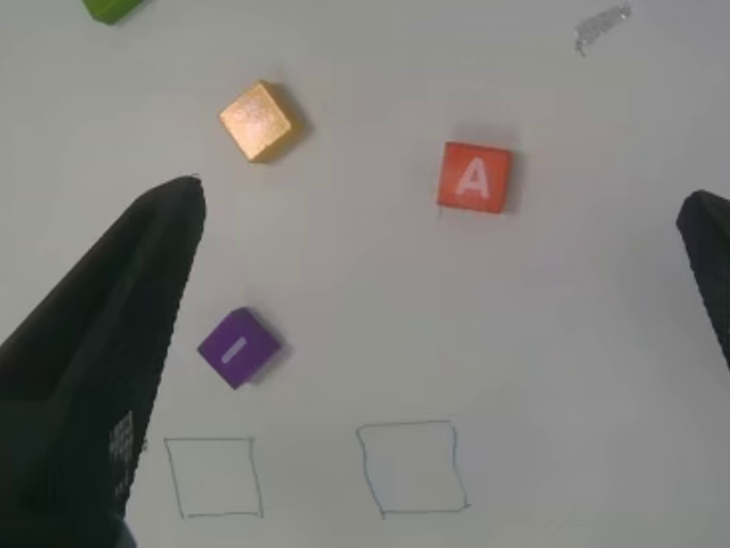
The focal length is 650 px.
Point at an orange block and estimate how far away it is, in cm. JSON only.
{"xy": [471, 174], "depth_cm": 30.0}
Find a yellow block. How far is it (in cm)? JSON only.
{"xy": [256, 118], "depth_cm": 31.8}
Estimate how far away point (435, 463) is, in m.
0.328
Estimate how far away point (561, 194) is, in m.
0.308
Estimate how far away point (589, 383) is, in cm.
31.1
